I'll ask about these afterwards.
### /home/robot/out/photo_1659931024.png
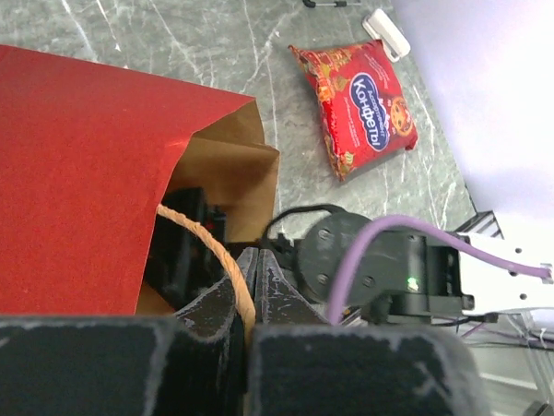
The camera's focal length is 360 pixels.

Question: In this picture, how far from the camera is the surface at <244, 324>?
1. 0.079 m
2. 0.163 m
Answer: 1

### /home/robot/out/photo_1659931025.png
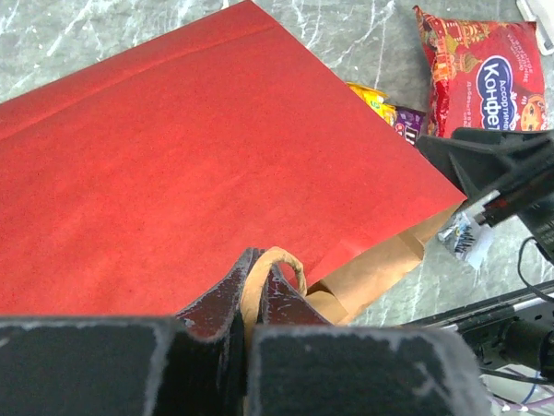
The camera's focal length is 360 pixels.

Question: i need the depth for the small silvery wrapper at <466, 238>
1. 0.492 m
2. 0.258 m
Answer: 1

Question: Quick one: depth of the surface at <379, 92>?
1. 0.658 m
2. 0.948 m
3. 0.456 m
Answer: 3

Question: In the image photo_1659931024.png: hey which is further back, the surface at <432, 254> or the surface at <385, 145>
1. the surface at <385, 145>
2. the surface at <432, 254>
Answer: 1

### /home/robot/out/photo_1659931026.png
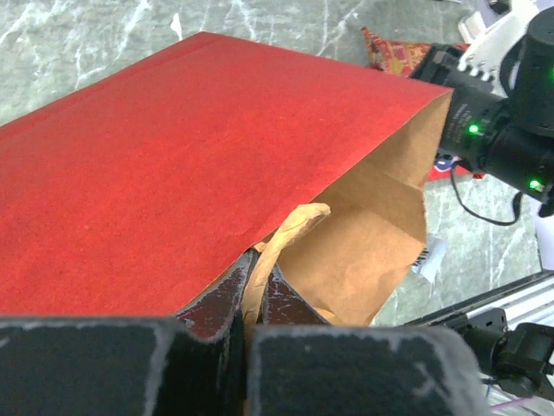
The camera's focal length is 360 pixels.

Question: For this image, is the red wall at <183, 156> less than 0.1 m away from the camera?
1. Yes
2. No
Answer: 2

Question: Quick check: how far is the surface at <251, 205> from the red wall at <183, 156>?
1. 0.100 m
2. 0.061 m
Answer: 2

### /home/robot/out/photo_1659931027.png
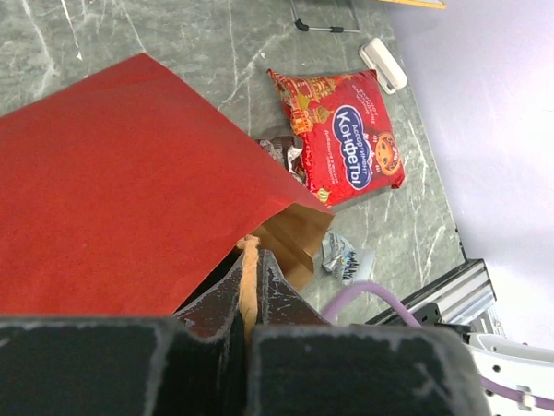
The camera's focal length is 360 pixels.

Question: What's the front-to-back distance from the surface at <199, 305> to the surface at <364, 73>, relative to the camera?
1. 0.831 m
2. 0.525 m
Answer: 2

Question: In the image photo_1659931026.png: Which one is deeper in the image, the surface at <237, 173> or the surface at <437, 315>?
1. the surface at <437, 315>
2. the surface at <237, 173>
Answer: 1

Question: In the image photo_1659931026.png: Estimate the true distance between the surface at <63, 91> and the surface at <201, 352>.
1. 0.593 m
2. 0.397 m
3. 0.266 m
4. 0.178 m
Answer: 2

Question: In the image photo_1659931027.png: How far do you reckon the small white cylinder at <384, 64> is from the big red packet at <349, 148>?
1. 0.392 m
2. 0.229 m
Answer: 2

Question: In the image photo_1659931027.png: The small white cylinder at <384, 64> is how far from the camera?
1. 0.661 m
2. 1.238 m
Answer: 1

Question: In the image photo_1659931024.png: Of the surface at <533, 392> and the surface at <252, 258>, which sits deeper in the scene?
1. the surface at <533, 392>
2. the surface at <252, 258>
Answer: 1

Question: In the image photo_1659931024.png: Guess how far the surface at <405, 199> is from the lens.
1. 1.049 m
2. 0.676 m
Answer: 2

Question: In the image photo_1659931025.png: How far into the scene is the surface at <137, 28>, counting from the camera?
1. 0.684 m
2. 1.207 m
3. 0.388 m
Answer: 3

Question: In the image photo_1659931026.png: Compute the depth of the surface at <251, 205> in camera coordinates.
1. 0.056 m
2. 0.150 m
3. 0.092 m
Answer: 2

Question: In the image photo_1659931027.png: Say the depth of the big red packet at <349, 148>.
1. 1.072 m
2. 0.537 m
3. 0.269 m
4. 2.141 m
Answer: 2

